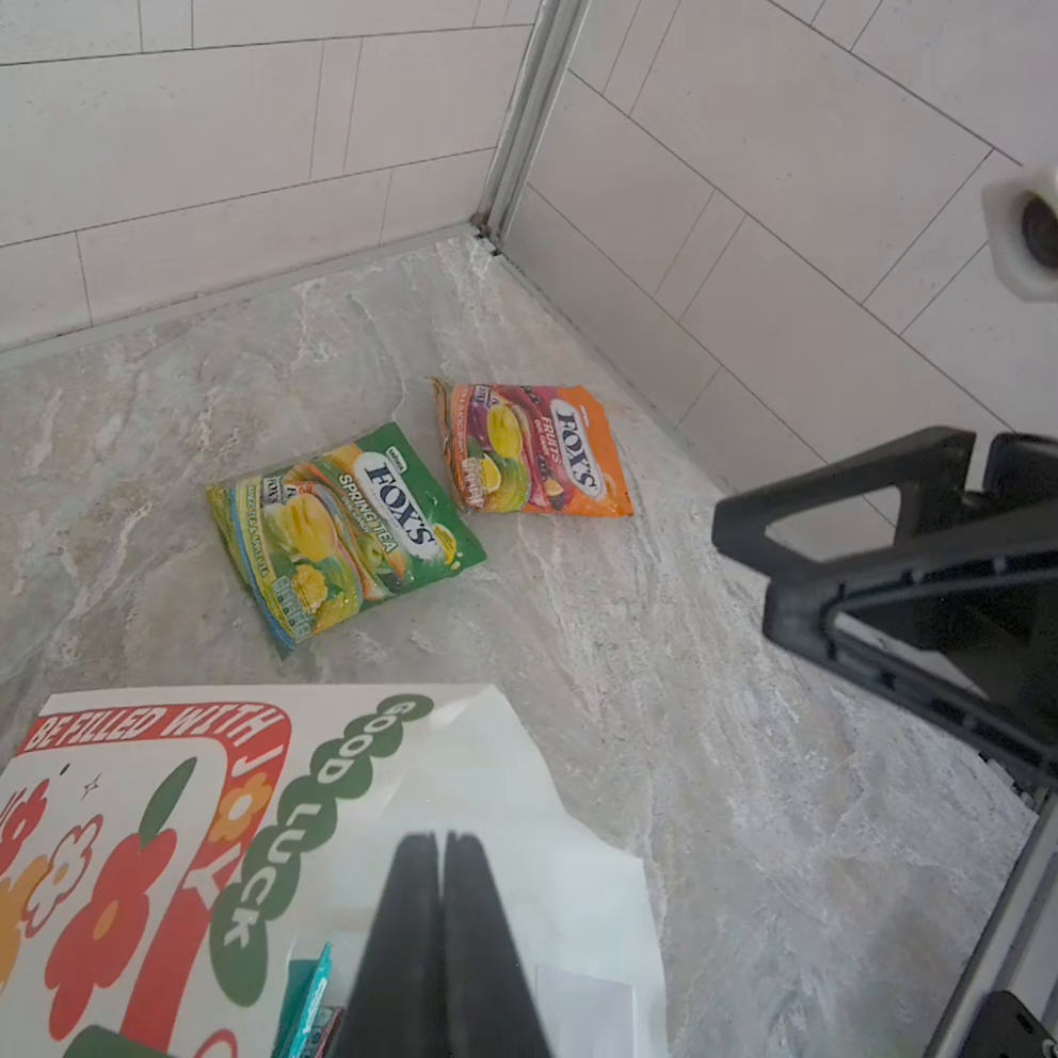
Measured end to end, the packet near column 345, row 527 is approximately 6.4 in.
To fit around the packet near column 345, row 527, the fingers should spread 4.5 in.
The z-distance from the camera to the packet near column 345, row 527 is 19.9 in.
